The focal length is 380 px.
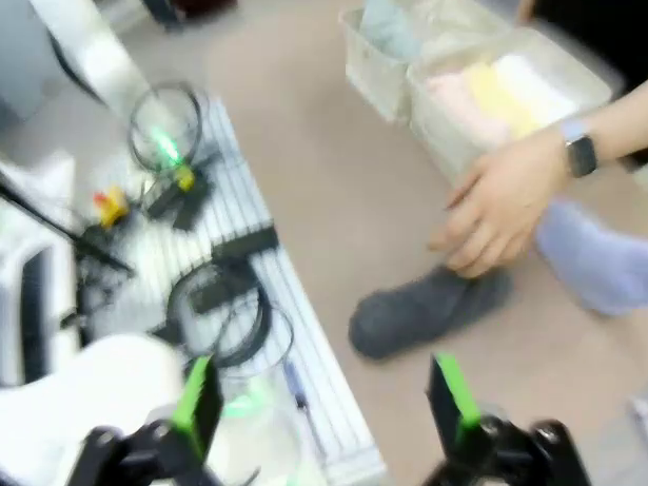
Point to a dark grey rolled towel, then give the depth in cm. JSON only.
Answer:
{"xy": [430, 309], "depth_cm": 42.7}

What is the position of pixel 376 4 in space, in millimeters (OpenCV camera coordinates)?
(95, -437, 601)

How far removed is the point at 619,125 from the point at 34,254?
1277 mm

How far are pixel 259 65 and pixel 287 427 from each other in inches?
30.98

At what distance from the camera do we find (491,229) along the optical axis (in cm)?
35.6

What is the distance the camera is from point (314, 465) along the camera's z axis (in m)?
0.560

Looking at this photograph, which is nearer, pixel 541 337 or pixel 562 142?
pixel 562 142

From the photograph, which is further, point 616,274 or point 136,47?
point 136,47

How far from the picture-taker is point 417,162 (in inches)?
24.05

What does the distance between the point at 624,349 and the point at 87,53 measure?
3.672 feet

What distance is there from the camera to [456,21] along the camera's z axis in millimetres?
708

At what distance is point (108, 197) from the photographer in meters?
0.858

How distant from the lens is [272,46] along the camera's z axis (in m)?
0.883

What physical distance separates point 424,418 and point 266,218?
521 millimetres

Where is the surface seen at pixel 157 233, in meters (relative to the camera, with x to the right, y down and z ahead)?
(-0.402, -0.024, 0.864)

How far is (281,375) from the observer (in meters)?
0.639

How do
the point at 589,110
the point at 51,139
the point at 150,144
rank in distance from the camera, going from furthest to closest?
the point at 51,139
the point at 150,144
the point at 589,110

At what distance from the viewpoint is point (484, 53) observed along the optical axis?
22.36 inches

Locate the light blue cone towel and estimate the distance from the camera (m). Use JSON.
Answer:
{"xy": [603, 269], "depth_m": 0.362}
